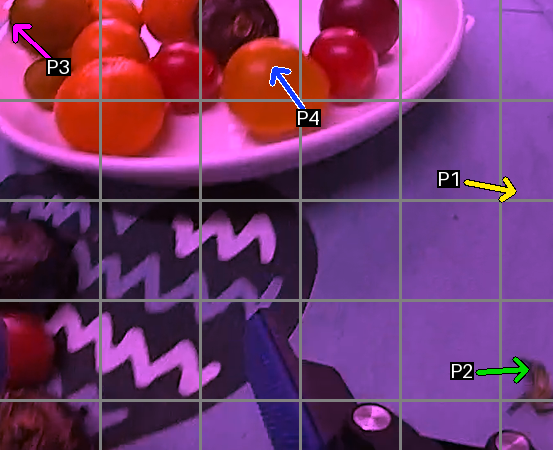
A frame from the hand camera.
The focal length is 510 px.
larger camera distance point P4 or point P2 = point P4
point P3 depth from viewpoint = 20.8 centimeters
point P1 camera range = 18.8 centimeters
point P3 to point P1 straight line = 23.7 centimeters
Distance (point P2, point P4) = 13.8 centimeters
